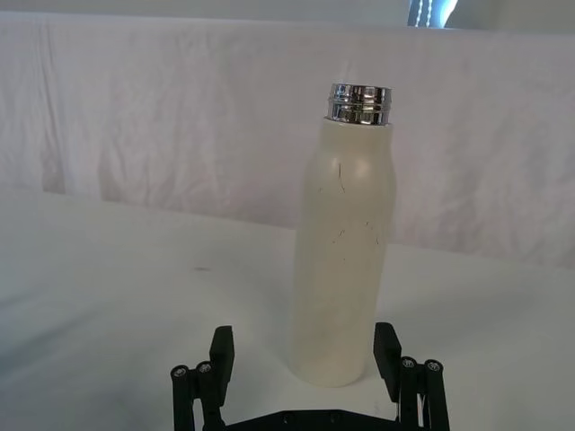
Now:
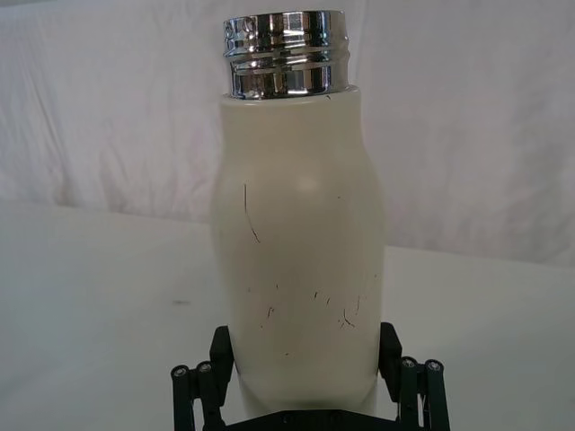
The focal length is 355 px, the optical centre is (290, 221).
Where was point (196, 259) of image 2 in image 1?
[202, 241]
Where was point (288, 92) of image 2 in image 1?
[361, 121]
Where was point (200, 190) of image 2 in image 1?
[196, 188]
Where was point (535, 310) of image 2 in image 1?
[459, 278]
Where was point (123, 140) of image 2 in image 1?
[127, 140]
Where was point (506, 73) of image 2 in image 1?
[442, 114]
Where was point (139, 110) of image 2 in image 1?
[148, 115]
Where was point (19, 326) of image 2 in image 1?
[65, 283]
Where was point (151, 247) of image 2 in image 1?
[159, 231]
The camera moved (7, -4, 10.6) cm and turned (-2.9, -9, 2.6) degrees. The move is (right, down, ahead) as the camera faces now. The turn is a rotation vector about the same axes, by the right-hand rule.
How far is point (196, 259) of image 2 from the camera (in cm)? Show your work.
Match in image 1: (202, 241)
Lens distortion: small
Corrected for the turn = (202, 241) rotated by (2.9, 9, -2.6) degrees = (260, 225)
Parallax in x = 260 − 196 = 64 px
Pixels from centre = 260 − 290 = -30 px
Depth = (focal length × move right − pixels from centre × move ahead) ÷ parallax = (355 × 7 − (-30) × 10.6) ÷ 64 = (2485 − (-318)) ÷ 64 = 2803 ÷ 64 = 43.8 cm
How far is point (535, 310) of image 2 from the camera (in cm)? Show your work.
Match in image 1: (459, 278)
Lens distortion: small
Corrected for the turn = (459, 278) rotated by (2.9, 9, -2.6) degrees = (534, 254)
Parallax in y = 254 − 310 = -56 px
Pixels from centre = 254 − 221 = 33 px
Depth = (focal length × move down − pixels from centre × move ahead) ÷ parallax = (355 × (-4) − 33 × 10.6) ÷ (-56) = (-1420 − 349.8) ÷ (-56) = -1769.8 ÷ (-56) = 31.6 cm
